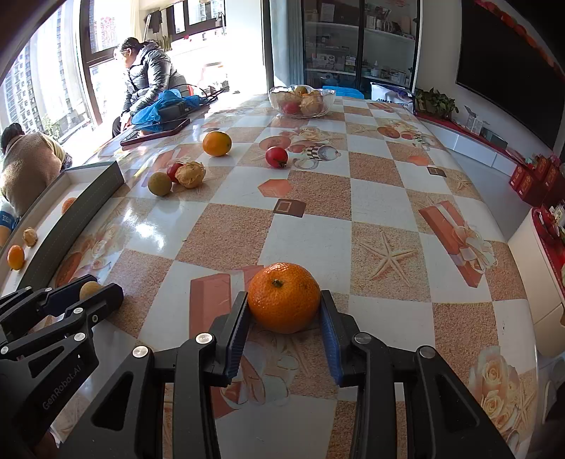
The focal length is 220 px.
Relative to the camera, the surface at (345, 267) sits at a depth of 5.6 inches.
Relative to the camera, the surface at (302, 60) sits at a depth of 47.8 inches.
Relative to the camera, the surface at (103, 258) sits at a depth of 5.9 inches.
Relative to the camera, the surface at (413, 290) sits at a depth of 5.1 inches.
Relative to the camera, the surface at (110, 167) sits at a depth of 8.0 inches.
